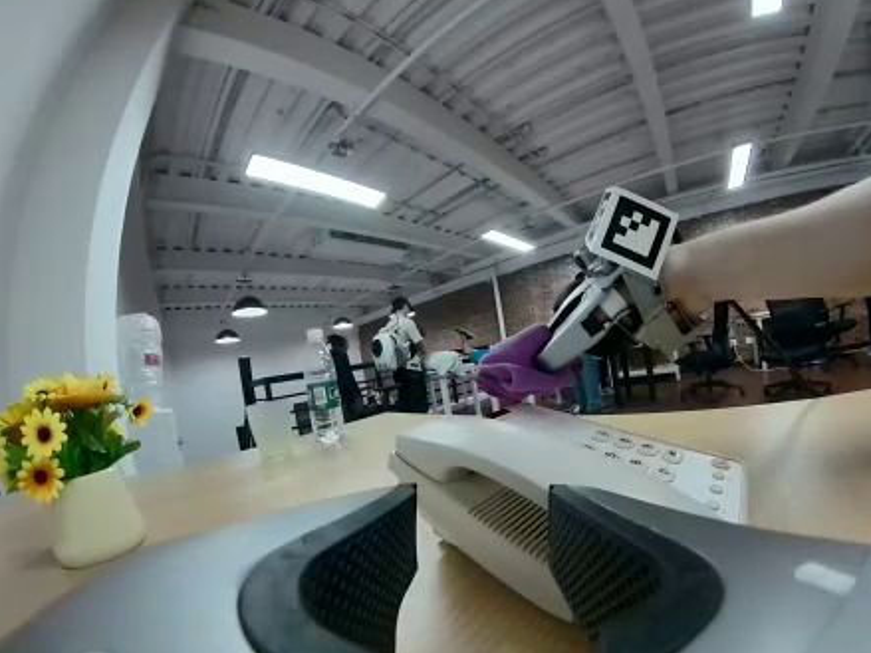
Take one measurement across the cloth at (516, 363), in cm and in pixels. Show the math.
Real span: about 6.4 cm
Opposite edges: (504, 340), (532, 394)
Apparent span = sqrt((532 - 504)^2 + (394 - 340)^2) = 61 px
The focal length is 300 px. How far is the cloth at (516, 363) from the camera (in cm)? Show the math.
Depth = focal length * real span / apparent span = 300 * 6.4 / 61 = 31.5 cm
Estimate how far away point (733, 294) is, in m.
0.225
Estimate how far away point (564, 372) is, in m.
0.305
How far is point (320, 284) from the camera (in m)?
5.172
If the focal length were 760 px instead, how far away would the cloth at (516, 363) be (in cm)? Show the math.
Depth = focal length * real span / apparent span = 760 * 6.4 / 61 = 79.7 cm
